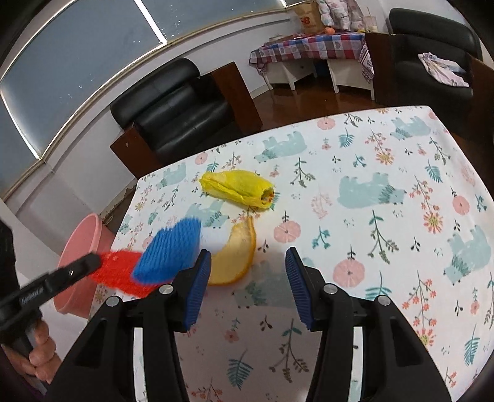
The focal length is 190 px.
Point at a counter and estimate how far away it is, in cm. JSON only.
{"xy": [386, 198], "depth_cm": 13.0}
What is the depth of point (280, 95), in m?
1.68
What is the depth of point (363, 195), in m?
0.14
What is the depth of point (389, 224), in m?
0.12
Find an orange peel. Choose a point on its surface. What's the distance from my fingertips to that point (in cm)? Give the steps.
Where the fingertips would meet: at (249, 256), depth ~ 12.9 cm
Orange peel: at (236, 257), depth ~ 15.4 cm
Ahead = object depth - fingertip depth = 15.4 - 12.9 = 2.5 cm
Right of the fingertips ~ -1.1 cm
Down from the fingertips ~ 0.8 cm
Straight-line distance = sqrt(ahead**2 + right**2 + down**2) = sqrt(2.5**2 + (-1.1)**2 + 0.8**2) = 2.8 cm
